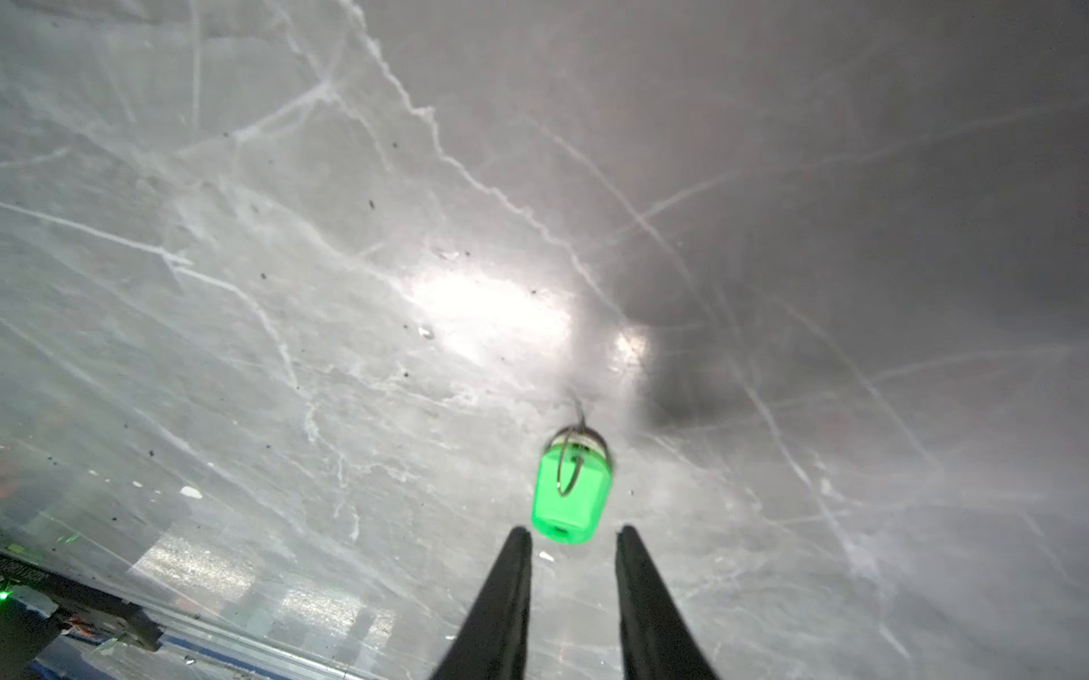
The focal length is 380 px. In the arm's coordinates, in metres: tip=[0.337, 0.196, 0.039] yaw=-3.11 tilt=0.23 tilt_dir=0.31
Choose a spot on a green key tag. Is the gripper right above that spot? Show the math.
Green key tag: pixel (576, 463)
Spot straight below the gripper: (576, 499)
Gap right in the image ≈ -0.001 m
Gap up in the image ≈ 0.007 m
Image right, in the arm's axes = (cos(yaw), sin(yaw)) = (cos(-3.11), sin(-3.11)) = (-1.000, -0.032)
Image up, in the arm's axes = (-sin(yaw), cos(yaw)) = (0.032, -1.000)
Move = gap right · image right + gap up · image up = -0.001 · (-1.000, -0.032) + 0.007 · (0.032, -1.000) = (0.001, -0.007) m
New position = tip + move = (0.337, 0.196) + (0.001, -0.007) = (0.338, 0.189) m
Length of the move = √(0.001² + (-0.007)²) = 0.007 m
Lined up (within 0.02 m)? 0.007 < 0.02, so yes
